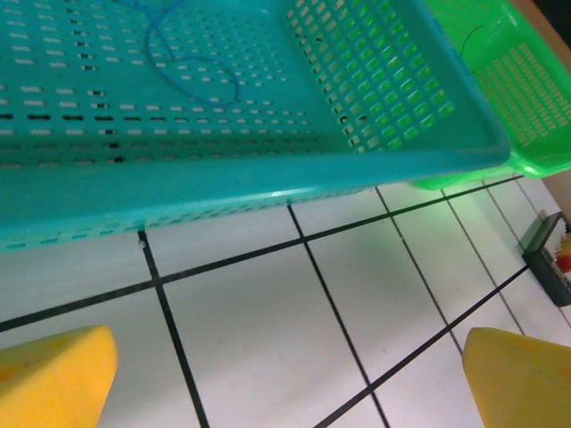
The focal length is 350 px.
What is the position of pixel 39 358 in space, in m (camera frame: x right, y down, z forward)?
(-0.050, 0.029, 0.072)

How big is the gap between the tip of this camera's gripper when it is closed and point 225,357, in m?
0.10

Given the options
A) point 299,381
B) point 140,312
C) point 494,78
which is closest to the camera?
point 140,312

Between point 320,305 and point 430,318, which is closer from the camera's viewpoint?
point 320,305

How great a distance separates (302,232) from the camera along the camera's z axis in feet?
0.79

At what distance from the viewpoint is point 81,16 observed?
0.22m

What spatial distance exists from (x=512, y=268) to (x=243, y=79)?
1.092ft

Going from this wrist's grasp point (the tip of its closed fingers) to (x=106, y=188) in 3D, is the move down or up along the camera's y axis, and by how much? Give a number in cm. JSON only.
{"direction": "up", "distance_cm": 4.0}

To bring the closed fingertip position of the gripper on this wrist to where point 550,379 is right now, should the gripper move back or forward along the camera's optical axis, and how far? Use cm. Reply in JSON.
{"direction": "back", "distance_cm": 2.8}

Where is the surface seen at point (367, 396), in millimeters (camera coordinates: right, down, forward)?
(50, 108, 210)

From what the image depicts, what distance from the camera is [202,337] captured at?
6.90 inches

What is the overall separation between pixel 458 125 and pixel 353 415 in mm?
190

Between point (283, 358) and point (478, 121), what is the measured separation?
0.612 ft

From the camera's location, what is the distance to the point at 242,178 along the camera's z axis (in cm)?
9.3

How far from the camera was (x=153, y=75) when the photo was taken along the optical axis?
0.747 ft

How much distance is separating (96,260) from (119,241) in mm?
14

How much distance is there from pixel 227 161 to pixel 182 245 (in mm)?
110

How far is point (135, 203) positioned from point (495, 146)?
202mm

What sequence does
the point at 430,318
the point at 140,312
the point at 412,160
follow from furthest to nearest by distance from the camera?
the point at 430,318
the point at 140,312
the point at 412,160

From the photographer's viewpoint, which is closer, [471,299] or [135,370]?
[135,370]

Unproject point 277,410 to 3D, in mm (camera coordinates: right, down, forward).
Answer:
(-3, 99, 178)

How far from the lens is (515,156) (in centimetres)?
23.9

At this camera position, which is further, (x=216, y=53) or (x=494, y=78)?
(x=494, y=78)

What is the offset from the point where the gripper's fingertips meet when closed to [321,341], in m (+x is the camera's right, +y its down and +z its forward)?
(0.021, 0.041, 0.116)

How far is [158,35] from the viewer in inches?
9.66

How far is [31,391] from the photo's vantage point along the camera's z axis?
0.07 meters

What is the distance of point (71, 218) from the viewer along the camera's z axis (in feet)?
0.22
